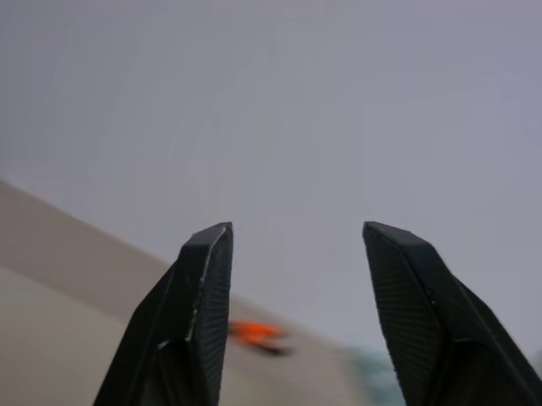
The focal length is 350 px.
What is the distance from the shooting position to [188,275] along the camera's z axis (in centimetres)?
7.0

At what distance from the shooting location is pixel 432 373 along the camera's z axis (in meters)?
0.06

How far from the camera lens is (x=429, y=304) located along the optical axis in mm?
64

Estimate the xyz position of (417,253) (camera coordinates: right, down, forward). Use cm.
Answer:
(3.2, 1.1, 7.5)

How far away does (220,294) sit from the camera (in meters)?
0.08

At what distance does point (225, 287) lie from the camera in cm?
8.7

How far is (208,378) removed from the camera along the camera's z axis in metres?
0.07

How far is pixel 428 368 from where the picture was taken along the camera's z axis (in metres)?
0.07

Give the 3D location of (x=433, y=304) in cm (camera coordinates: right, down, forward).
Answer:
(3.0, 1.9, 6.3)

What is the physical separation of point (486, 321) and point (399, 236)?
27 mm

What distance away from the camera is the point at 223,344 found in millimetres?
81

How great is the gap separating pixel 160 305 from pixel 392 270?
0.171 ft

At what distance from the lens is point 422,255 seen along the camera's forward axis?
0.243 ft

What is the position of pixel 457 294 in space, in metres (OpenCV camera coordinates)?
(0.035, 0.017, 0.065)
